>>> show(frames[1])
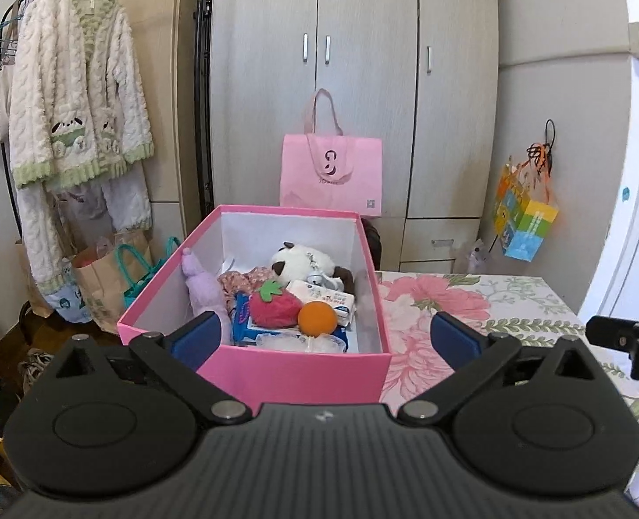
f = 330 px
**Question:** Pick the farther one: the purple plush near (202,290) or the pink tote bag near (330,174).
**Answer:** The pink tote bag.

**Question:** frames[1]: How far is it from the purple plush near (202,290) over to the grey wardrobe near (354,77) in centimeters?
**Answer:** 91.7 centimeters.

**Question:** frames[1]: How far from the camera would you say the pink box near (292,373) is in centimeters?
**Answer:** 21.5 centimeters.

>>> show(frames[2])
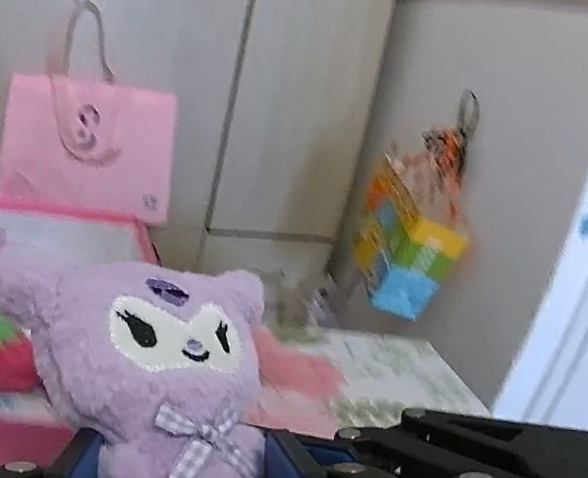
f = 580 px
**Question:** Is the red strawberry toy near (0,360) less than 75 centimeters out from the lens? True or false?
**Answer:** True.

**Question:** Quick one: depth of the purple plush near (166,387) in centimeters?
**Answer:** 13.7 centimeters.

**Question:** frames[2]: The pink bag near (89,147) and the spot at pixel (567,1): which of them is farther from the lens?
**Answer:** The pink bag near (89,147).

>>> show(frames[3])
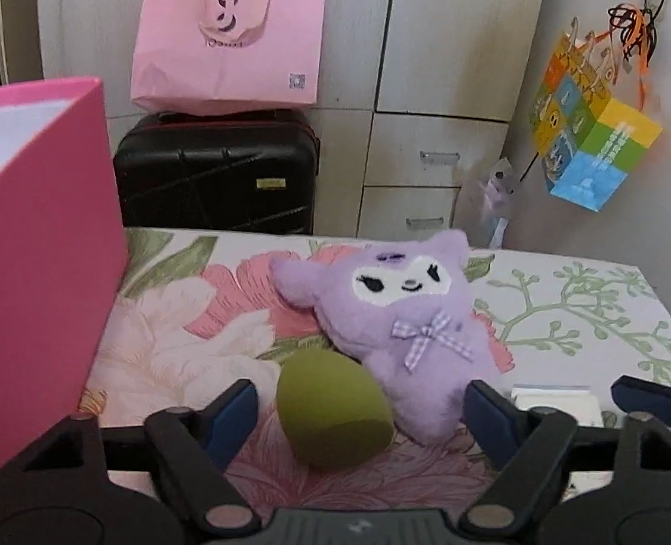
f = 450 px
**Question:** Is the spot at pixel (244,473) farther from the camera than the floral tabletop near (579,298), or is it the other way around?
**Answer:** The floral tabletop near (579,298).

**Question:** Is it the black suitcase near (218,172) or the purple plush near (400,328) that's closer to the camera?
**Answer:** The purple plush.

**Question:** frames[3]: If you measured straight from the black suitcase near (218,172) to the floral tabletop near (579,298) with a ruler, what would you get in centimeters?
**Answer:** 57.4 centimeters.

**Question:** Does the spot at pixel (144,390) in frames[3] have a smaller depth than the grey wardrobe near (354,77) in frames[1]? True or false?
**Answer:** True.

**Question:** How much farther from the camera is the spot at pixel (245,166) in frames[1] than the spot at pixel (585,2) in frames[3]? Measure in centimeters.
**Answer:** 39.7 centimeters.

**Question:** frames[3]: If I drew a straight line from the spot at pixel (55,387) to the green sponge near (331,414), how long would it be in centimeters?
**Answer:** 10.9 centimeters.

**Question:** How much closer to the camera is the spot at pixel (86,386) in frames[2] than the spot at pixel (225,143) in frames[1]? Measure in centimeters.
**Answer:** 88.8 centimeters.

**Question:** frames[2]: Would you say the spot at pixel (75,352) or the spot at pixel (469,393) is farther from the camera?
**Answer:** The spot at pixel (469,393).

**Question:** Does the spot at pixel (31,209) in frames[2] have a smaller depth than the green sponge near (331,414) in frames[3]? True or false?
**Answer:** False.

